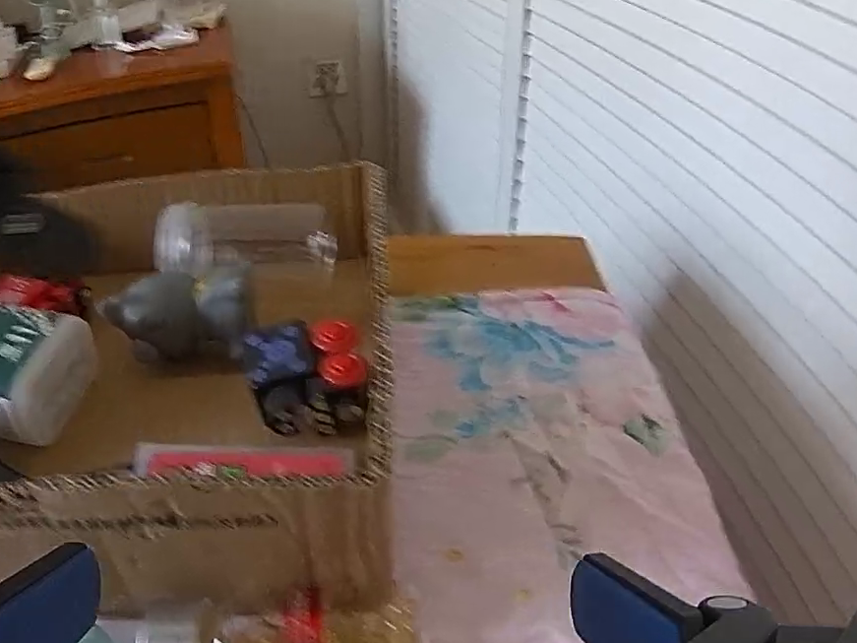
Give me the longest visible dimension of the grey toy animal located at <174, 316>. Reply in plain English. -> It measures roughly 7.0 centimetres.
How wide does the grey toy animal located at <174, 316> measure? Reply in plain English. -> 4.4 centimetres wide.
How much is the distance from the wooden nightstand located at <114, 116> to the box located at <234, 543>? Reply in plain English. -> Somewhere around 101.7 centimetres.
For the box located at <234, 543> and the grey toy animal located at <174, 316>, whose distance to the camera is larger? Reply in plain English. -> The grey toy animal sits farther back.
